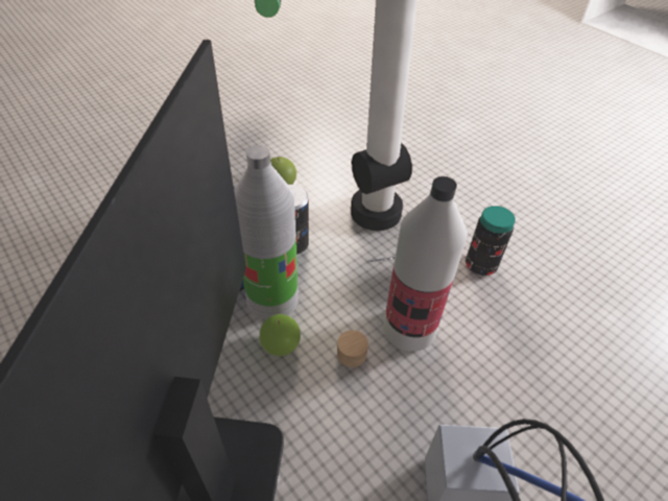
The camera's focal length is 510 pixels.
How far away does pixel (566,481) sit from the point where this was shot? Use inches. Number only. 15.2
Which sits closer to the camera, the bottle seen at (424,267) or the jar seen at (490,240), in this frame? bottle
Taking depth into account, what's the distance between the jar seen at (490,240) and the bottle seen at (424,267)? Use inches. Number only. 9.5
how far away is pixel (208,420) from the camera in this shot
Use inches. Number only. 20.0
